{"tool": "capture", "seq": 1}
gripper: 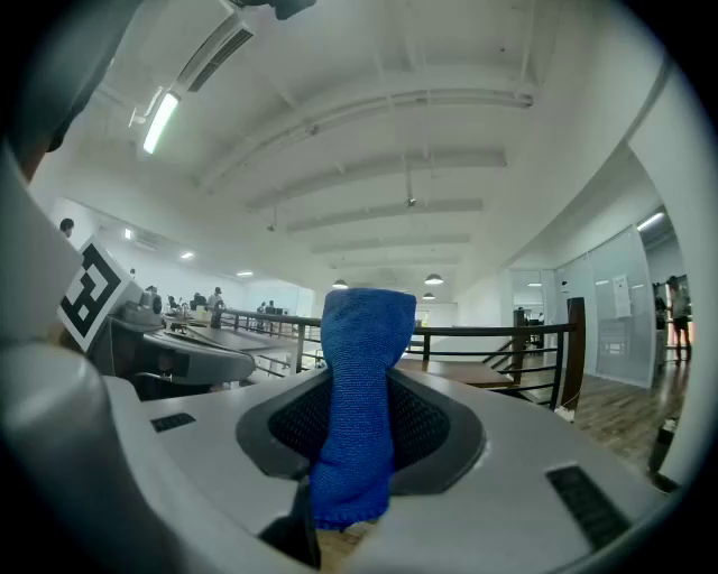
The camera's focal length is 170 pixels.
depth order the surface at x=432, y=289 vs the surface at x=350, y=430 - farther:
the surface at x=432, y=289
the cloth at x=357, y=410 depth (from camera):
9 centimeters
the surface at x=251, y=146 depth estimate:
187 centimeters
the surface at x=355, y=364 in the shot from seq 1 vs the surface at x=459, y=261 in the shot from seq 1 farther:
the surface at x=459, y=261 in the shot from seq 1
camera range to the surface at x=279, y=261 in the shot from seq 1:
517 centimeters
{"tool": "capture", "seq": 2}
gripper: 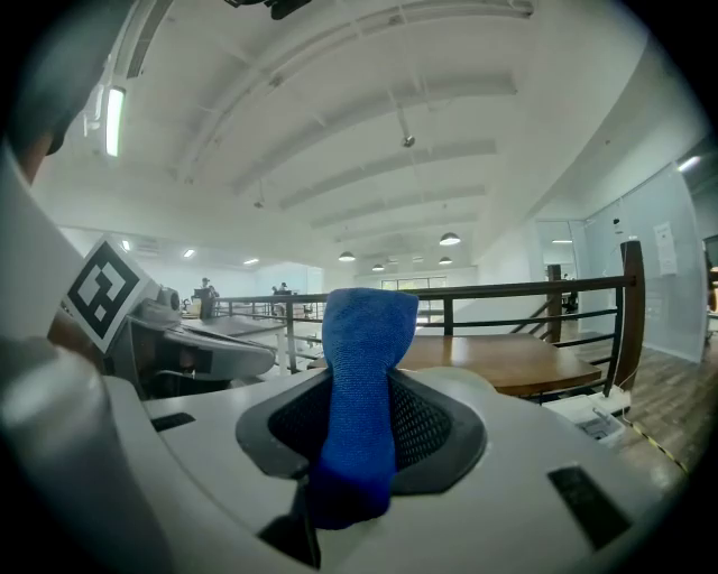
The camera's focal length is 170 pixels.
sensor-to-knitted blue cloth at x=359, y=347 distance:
10 centimeters
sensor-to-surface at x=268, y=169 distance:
271 centimeters
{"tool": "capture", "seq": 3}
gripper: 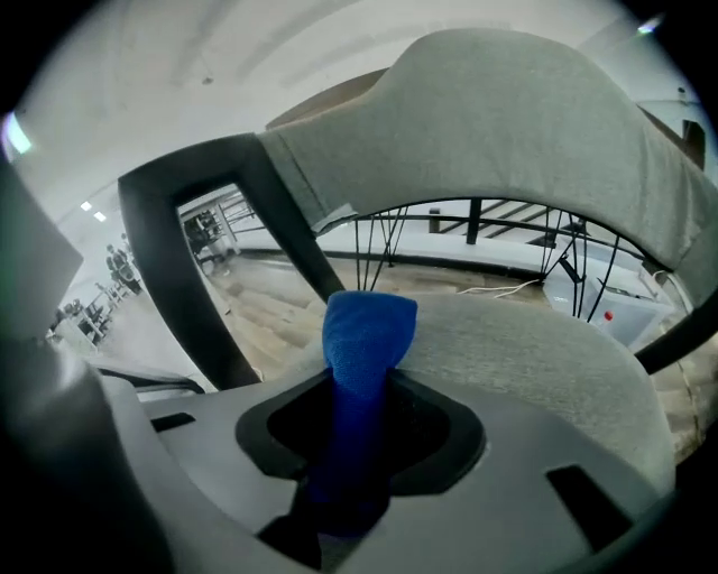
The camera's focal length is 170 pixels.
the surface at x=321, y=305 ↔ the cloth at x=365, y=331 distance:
80 centimeters
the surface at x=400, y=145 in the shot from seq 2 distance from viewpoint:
248 centimeters
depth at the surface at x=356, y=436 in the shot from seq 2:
8 centimeters
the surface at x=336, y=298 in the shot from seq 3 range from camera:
12 centimeters
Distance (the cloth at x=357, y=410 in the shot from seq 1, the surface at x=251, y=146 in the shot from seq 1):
327 centimeters
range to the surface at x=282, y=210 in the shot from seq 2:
416 centimeters
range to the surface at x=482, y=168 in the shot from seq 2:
269 centimeters
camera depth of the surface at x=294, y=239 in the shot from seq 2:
499 centimeters
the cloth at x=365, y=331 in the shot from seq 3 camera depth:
10 centimeters
